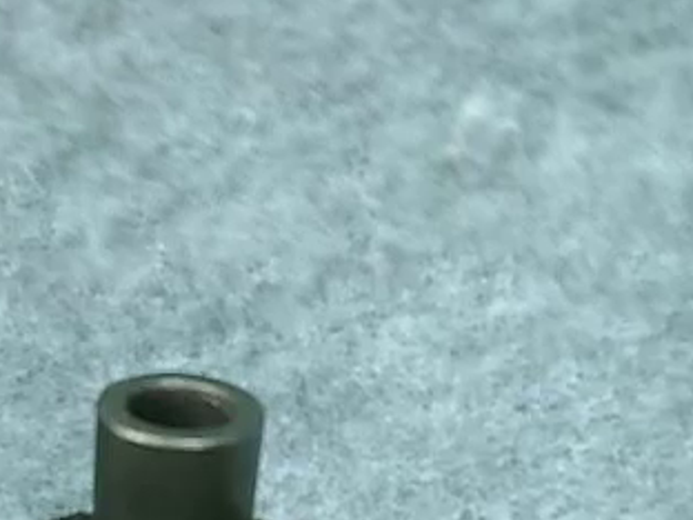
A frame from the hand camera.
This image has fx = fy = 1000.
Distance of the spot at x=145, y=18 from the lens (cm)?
16.3 centimetres
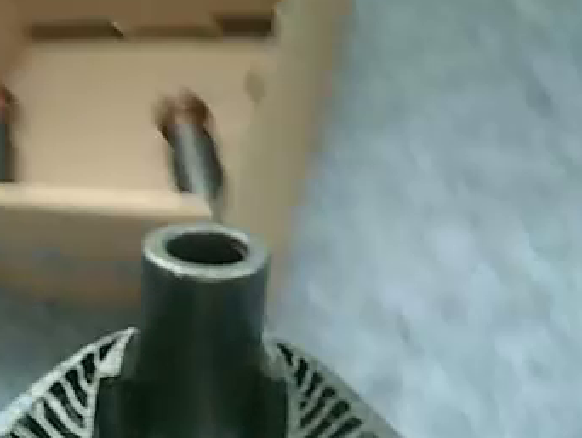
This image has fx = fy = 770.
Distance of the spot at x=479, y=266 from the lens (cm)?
22.0 centimetres
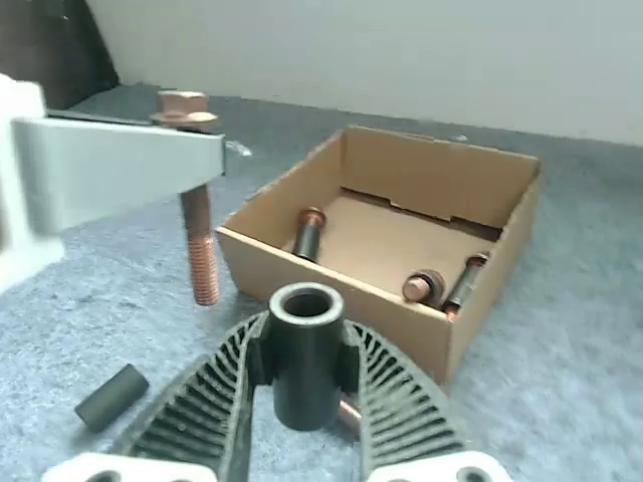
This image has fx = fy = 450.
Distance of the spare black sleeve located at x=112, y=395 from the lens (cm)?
23.6 centimetres
